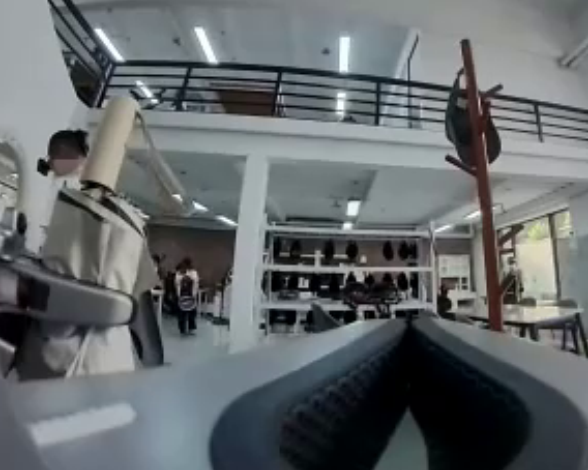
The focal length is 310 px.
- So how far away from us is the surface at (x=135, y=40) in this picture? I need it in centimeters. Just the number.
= 639.4
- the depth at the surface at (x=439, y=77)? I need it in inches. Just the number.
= 152.7
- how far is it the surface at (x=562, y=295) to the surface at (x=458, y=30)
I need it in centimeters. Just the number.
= 487.7
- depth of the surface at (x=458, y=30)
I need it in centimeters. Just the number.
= 361.2
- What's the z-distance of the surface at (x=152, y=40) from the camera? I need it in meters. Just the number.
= 6.346
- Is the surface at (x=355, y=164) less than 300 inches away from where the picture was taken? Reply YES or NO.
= YES.
